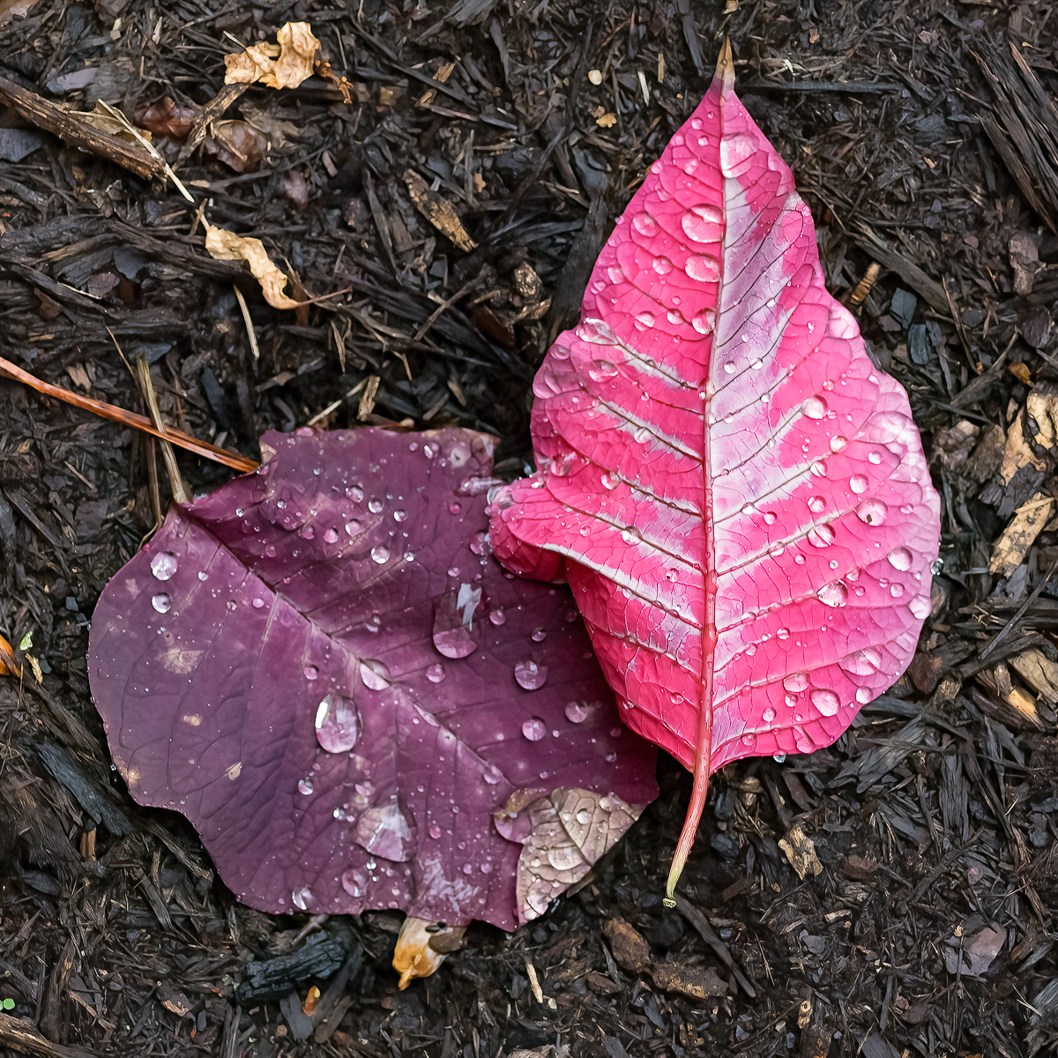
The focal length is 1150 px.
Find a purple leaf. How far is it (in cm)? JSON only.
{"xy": [351, 679], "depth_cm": 16.8}
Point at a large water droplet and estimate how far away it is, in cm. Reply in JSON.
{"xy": [457, 621], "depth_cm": 17.0}
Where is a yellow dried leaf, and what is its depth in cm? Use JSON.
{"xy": [255, 261], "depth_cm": 17.4}
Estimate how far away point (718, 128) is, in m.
0.149
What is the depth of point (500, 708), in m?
0.169
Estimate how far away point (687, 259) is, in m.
0.152
